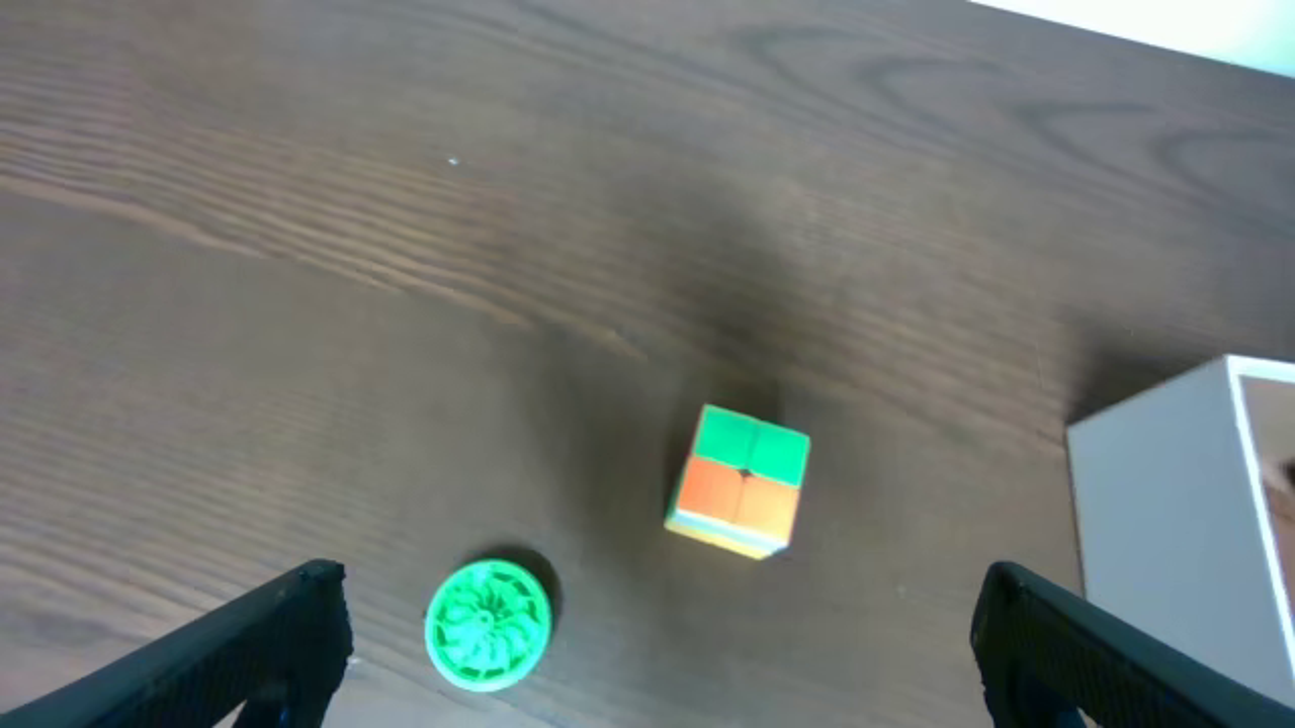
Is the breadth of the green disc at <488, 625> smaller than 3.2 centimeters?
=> Nope
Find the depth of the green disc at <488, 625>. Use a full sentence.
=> From the lens, the green disc at <488, 625> is about 10.8 inches away.
